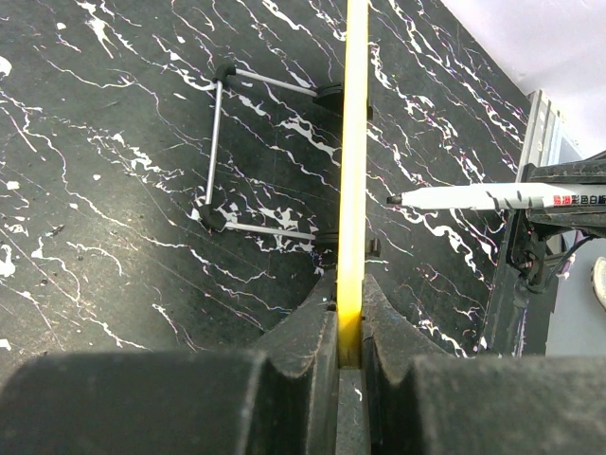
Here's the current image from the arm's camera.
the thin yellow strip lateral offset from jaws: Right by 0.1 inches
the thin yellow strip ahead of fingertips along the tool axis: 1.3 inches
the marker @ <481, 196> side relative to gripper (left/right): Right
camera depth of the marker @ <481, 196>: 5.9 inches
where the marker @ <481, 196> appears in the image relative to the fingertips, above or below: Above
